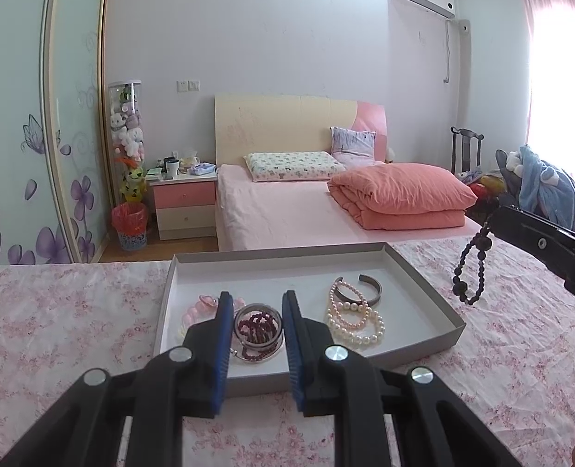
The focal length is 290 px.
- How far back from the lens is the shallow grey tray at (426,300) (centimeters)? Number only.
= 33.8
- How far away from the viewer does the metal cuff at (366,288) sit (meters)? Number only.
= 0.379
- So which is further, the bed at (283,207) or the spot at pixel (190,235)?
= spot at pixel (190,235)
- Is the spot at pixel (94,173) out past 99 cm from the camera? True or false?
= True
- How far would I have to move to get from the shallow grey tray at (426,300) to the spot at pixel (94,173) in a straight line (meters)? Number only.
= 2.032
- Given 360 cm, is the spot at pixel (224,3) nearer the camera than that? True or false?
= True
